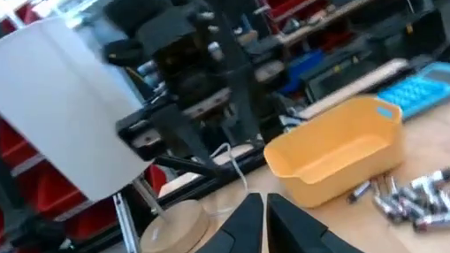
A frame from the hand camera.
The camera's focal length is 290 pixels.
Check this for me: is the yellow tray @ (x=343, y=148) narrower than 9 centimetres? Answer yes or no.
No.
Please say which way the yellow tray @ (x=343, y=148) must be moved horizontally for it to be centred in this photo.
Left.
